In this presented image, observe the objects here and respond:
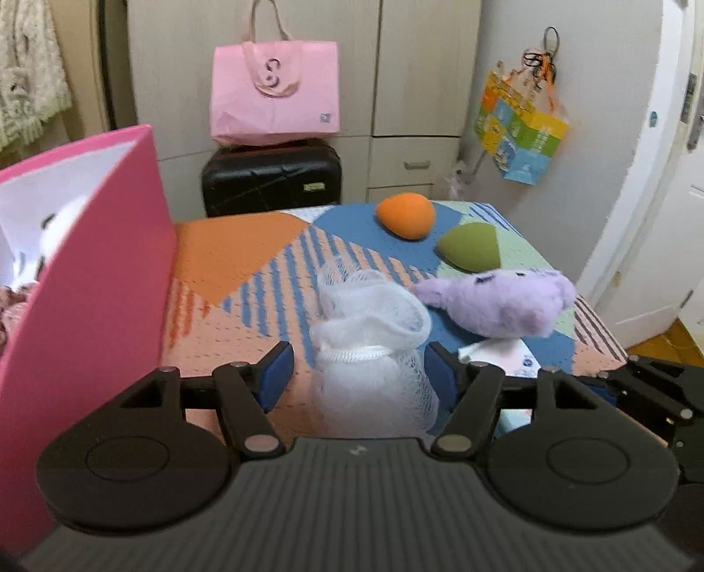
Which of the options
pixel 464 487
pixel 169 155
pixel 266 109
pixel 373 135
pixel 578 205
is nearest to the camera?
pixel 464 487

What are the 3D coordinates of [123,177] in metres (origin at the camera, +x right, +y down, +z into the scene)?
(-0.127, -0.051, 0.141)

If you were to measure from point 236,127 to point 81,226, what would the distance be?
0.701 metres

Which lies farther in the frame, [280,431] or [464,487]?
[280,431]

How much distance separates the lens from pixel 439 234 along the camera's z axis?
30.0 cm

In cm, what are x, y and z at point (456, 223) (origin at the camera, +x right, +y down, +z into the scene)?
(10.1, -4.8, 31.9)

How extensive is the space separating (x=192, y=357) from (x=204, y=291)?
0.193 feet

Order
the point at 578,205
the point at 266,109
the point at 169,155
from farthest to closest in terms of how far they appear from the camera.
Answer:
the point at 169,155 > the point at 266,109 > the point at 578,205

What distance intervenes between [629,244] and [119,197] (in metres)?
0.904

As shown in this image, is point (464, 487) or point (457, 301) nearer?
point (464, 487)

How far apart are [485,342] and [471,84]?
1.058 m

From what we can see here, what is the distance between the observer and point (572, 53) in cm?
51.4

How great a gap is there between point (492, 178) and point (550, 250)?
1.079 feet

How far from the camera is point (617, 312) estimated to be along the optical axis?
75.1 cm

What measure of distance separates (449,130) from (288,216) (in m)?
0.931

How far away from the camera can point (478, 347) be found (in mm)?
175

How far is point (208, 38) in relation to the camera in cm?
63.1

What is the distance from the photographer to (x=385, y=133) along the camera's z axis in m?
0.977

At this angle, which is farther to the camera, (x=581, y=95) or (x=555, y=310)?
(x=581, y=95)

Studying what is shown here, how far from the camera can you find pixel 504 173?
0.717 metres

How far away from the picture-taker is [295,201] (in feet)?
2.556

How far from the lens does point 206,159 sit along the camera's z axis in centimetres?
85.2

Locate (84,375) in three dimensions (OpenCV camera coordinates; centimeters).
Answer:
(-9.8, 3.8, 8.4)
